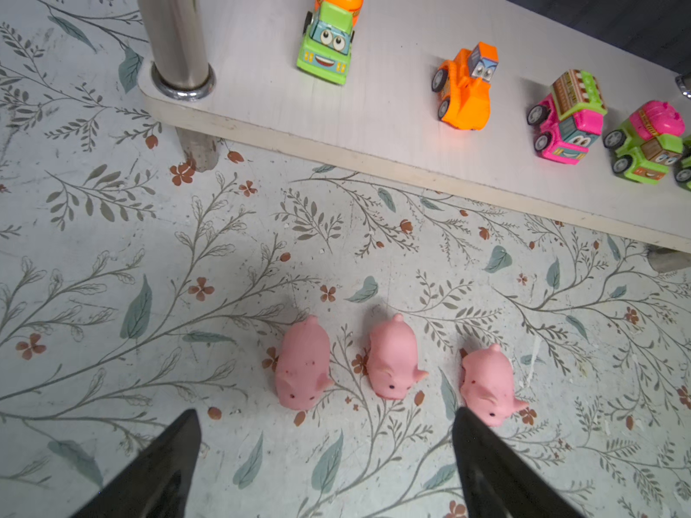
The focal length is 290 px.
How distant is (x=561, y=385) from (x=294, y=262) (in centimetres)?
23.2

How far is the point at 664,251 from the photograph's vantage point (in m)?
0.331

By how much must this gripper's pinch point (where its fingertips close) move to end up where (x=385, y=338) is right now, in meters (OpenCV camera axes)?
(0.032, -0.004, 0.092)

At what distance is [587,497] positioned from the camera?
0.222m

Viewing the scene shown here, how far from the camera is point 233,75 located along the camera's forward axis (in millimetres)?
158

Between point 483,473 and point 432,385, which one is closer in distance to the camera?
point 483,473

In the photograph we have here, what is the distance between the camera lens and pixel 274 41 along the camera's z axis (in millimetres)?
174

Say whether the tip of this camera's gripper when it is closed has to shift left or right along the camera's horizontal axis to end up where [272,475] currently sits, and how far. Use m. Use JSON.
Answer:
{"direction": "left", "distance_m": 0.034}

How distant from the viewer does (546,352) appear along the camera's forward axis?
0.251 meters

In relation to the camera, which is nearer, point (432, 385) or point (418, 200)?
point (432, 385)

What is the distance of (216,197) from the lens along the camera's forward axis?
20.1 cm

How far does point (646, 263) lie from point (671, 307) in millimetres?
45

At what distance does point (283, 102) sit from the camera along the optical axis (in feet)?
0.534

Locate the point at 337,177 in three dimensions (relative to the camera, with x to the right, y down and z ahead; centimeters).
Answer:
(-0.7, -6.2, 23.8)

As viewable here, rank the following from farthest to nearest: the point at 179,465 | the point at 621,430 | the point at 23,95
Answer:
the point at 621,430 > the point at 23,95 > the point at 179,465

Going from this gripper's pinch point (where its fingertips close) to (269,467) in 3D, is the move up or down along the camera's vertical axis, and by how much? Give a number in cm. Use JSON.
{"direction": "down", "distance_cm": 6.0}

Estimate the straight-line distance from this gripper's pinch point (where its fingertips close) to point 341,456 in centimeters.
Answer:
10.4

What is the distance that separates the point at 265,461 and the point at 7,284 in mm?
170

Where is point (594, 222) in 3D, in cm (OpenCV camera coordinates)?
(18.2, -2.5, 22.8)

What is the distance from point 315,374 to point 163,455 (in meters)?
0.098

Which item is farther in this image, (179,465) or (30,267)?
(30,267)

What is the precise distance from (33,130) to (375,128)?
219mm

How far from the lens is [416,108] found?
19.5 centimetres

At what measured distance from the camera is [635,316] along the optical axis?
0.976 feet

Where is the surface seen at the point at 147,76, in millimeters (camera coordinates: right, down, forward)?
(-101, -86, 141)

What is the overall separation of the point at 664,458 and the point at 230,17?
0.443 metres

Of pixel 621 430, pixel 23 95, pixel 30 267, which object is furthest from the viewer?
pixel 621 430
